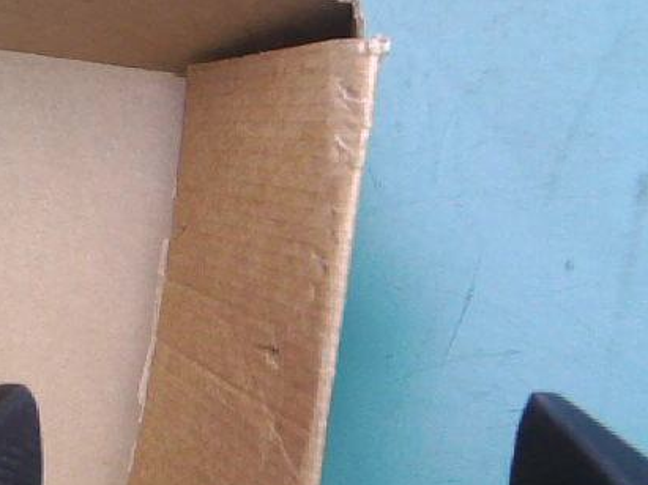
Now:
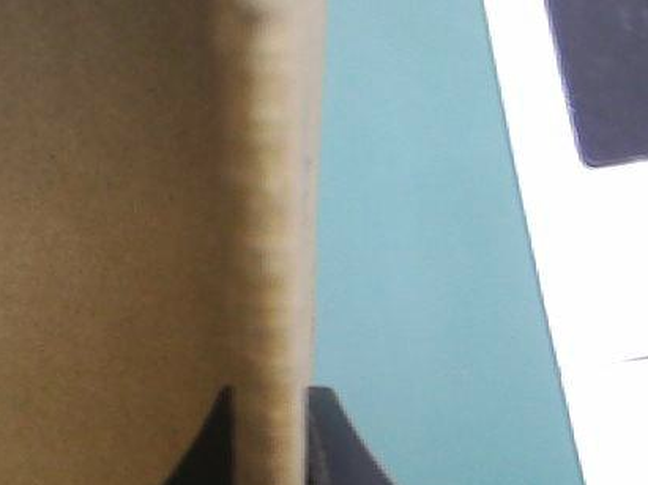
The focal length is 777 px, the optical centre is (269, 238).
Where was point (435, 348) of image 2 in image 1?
out of view
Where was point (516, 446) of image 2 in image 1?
out of view
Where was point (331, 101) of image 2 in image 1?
out of view
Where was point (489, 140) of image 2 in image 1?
out of view
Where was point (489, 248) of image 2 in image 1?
out of view
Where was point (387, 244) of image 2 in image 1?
out of view
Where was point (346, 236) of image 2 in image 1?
out of view
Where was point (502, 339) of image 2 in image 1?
out of view
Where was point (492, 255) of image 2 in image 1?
out of view
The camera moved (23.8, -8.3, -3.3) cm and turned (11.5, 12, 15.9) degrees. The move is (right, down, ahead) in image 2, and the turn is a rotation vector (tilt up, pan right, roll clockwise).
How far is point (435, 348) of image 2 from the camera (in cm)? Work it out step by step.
Match in image 1: out of view, so can't triangulate
Depth ~ 37.5 cm
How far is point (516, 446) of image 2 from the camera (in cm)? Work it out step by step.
Match in image 1: out of view, so can't triangulate
Depth ~ 37.2 cm
